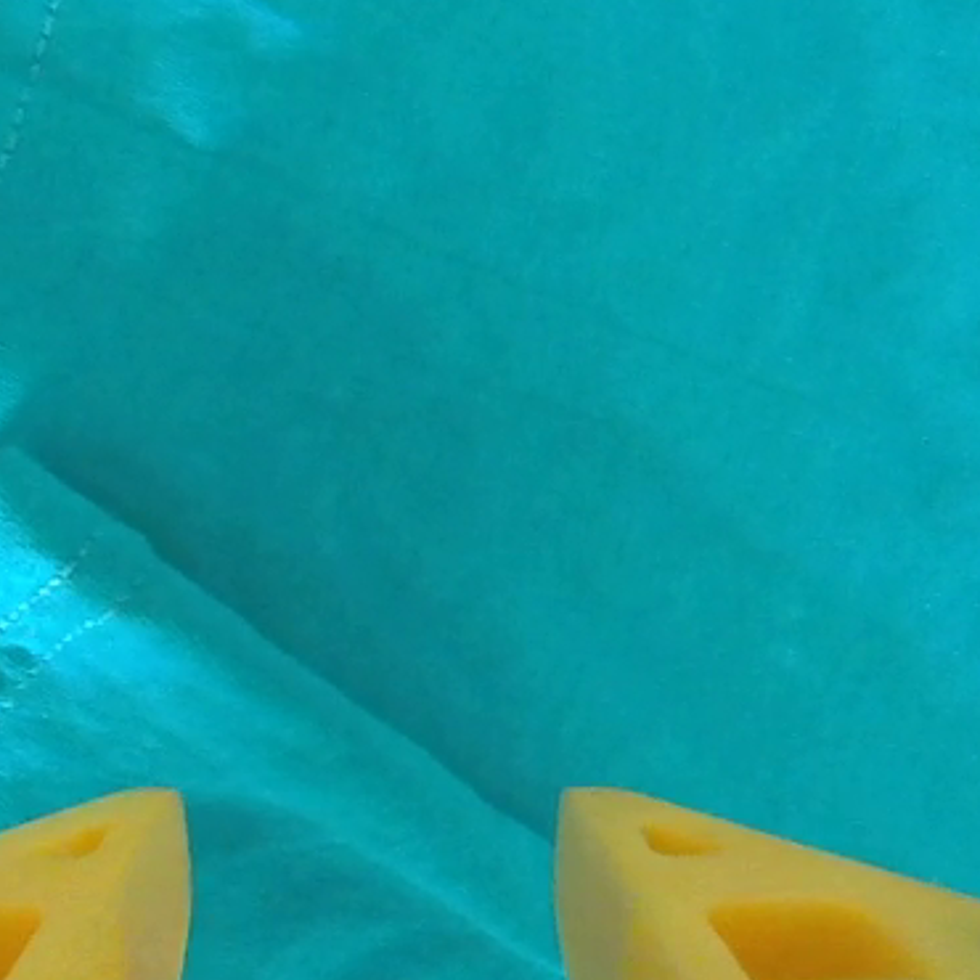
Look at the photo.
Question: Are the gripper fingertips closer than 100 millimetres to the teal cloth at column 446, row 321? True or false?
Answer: true

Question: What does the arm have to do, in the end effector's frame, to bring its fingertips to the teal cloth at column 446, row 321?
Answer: right by 10 millimetres, then up by 30 millimetres, then forward by 55 millimetres

